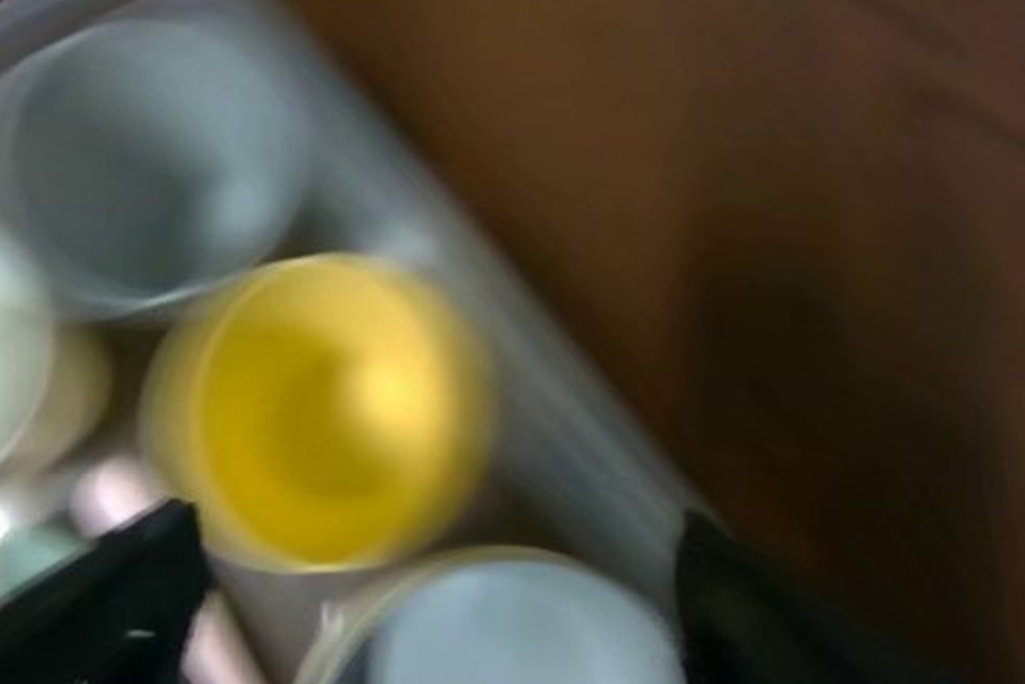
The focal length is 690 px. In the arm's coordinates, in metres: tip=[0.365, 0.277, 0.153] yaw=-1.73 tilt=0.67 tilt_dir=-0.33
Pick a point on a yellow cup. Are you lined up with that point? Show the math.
Yellow cup: at (320, 407)
Going straight down, the gripper lands at: (391, 523)
Gap right in the image ~ -0.018 m
Gap up in the image ~ 0.030 m
Image right, in the arm's axes = (cos(yaw), sin(yaw)) = (cos(-1.73), sin(-1.73)) = (-0.159, -0.987)
Image up, in the arm's axes = (-sin(yaw), cos(yaw)) = (0.987, -0.159)
Move = gap right * image right + gap up * image up = -0.018 * (-0.159, -0.987) + 0.030 * (0.987, -0.159) = (0.032, 0.013) m
Target = tip + move = (0.365, 0.277) + (0.032, 0.013) = (0.397, 0.290) m
Length of the move = sqrt(0.032**2 + 0.013**2) = 0.035 m
Lined up (within 0.02 m)? 0.035 >= 0.02, so no
